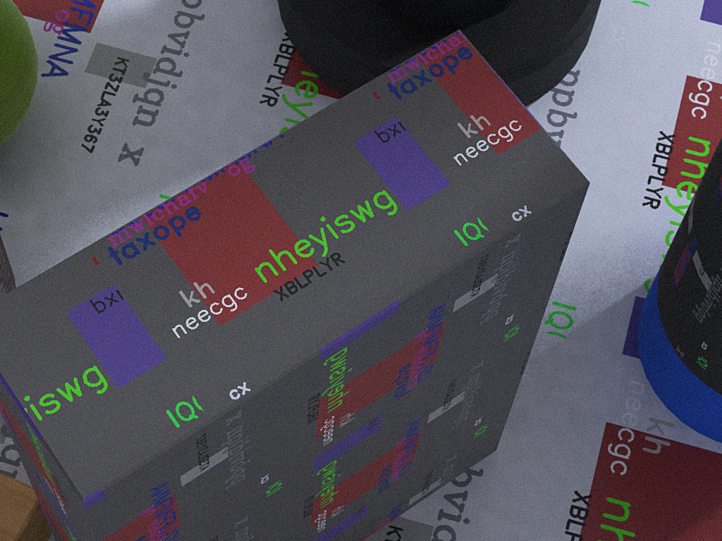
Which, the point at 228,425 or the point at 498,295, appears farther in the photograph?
the point at 498,295

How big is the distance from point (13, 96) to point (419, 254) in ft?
0.877

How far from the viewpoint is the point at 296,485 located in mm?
510

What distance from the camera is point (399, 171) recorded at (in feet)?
1.468

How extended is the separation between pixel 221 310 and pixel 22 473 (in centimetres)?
23.5

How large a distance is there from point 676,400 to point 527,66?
0.485 feet

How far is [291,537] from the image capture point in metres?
0.557

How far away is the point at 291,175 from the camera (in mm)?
446

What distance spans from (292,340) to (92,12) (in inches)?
13.35

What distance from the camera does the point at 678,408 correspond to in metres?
0.648

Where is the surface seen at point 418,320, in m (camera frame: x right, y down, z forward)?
(0.015, 0.013, 0.453)

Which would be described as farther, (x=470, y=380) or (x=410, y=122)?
(x=470, y=380)

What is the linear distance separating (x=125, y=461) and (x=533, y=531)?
0.851ft

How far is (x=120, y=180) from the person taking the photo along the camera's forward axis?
68.8cm

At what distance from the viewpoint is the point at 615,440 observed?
0.649 metres

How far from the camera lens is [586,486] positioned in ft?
2.102

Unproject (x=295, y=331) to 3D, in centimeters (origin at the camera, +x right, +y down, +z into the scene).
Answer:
(-1.7, 1.5, 42.6)

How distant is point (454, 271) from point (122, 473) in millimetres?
101

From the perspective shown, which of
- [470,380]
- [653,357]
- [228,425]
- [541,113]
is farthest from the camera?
[541,113]

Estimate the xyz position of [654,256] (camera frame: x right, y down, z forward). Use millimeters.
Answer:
(120, -6, 684)

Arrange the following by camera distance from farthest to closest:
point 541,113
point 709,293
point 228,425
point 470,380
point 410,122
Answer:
point 541,113 > point 709,293 > point 470,380 > point 410,122 > point 228,425

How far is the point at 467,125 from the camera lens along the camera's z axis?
0.455 metres
